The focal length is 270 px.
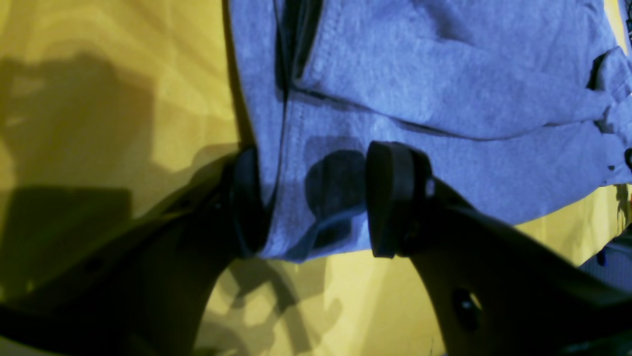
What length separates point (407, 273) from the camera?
157mm

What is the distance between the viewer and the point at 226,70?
4.03 inches
